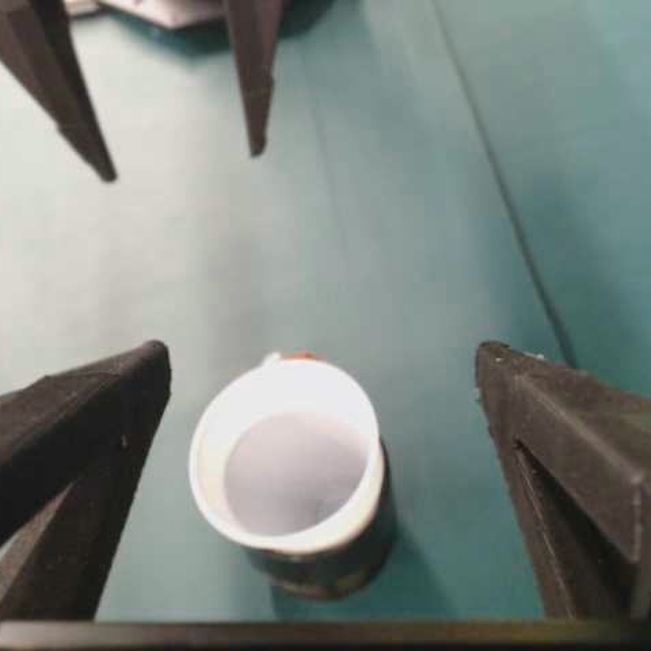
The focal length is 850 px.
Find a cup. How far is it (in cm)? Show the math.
Pixel: (288, 455)
Endpoints: (221, 391), (385, 555)
Apparent size = √((385 − 221)² + (555 − 391)²) = 232 px
Actual size ≈ 10.3 cm
Depth = focal length × actual size ÷ apparent size = 850 × 10.3 ÷ 232 = 37.7 cm
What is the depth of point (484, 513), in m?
0.40
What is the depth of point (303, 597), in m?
0.38
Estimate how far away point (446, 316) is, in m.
0.46
